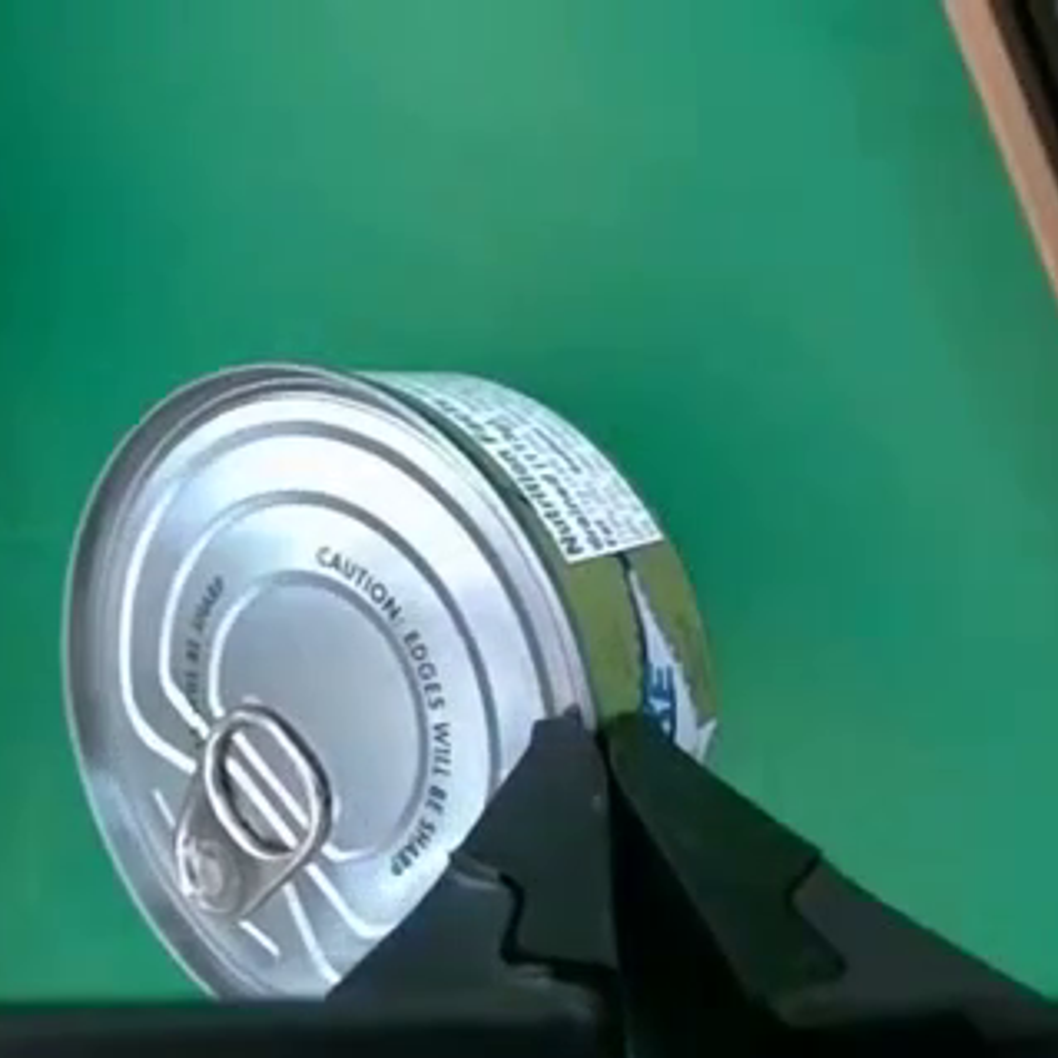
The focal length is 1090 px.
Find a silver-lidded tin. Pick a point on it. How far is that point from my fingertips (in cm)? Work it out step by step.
Where the fingertips would meet: at (587, 784), depth: about 10.9 cm
Silver-lidded tin: at (336, 678), depth: about 12.5 cm
Forward = object depth - fingertip depth = 12.5 - 10.9 = 1.6 cm
Right of the fingertips: about -2.7 cm
Down from the fingertips: about -1.0 cm
Straight-line distance = sqrt(forward^2 + right^2 + down^2) = sqrt(1.6^2 + (-2.7)^2 + (-1.0)^2) = 3.3 cm
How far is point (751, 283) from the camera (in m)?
0.188
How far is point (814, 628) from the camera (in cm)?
19.8
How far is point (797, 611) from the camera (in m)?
0.198
